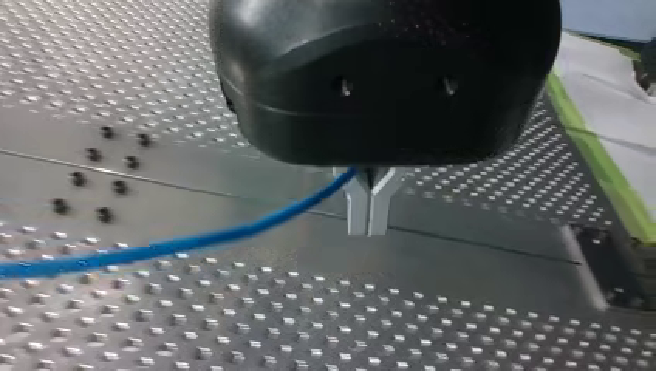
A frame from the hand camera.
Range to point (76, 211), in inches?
About 13 in.

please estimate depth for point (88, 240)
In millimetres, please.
About 321 mm.

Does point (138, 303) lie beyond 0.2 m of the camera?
Yes.

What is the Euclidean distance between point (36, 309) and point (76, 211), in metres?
About 0.08 m.

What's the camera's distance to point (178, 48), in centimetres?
About 53 cm.

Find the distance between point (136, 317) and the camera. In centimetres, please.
About 29 cm.

